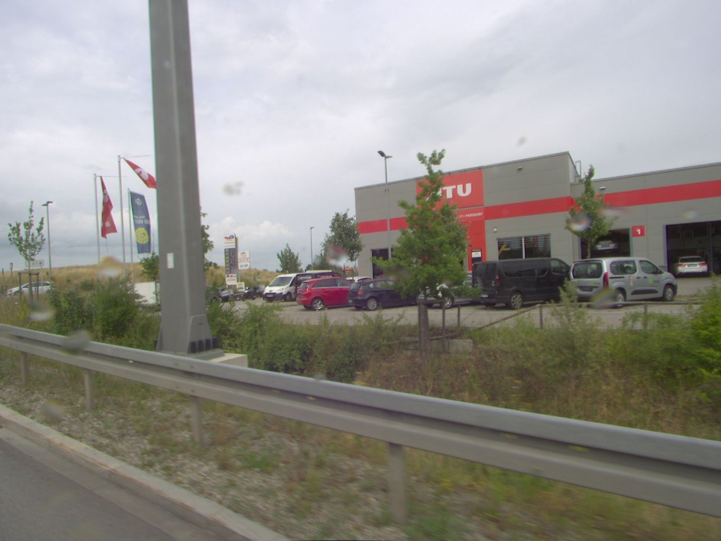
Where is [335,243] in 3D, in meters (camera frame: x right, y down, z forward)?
(-1.51, -1.52, 26.03)

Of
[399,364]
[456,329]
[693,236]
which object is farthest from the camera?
[693,236]

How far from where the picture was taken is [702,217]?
96.8 feet

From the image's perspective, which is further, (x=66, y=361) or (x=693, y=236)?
(x=693, y=236)

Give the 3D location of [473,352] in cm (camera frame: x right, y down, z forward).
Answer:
(316, 223, 1255)

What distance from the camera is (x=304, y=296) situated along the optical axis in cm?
2256

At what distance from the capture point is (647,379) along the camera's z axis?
392 inches

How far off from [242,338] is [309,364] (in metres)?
2.97

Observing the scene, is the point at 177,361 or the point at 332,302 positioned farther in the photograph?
the point at 332,302

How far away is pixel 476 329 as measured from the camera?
1349 centimetres

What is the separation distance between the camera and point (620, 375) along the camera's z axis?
10.4 meters

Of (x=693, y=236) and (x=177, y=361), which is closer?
(x=177, y=361)

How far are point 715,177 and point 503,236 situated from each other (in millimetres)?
13058

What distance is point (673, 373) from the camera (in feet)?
32.5

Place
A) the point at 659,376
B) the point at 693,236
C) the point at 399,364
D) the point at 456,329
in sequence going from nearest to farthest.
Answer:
the point at 659,376, the point at 399,364, the point at 456,329, the point at 693,236

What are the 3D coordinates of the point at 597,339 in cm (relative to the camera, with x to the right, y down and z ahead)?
(539, 153, 1034)

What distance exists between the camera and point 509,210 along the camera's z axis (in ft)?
113

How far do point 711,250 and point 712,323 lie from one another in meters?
29.7

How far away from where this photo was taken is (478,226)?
35.4 m

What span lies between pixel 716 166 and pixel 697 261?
21.1 ft

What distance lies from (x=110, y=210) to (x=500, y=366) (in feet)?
78.2

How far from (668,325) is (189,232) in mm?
10383

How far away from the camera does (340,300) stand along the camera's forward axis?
23.1 m
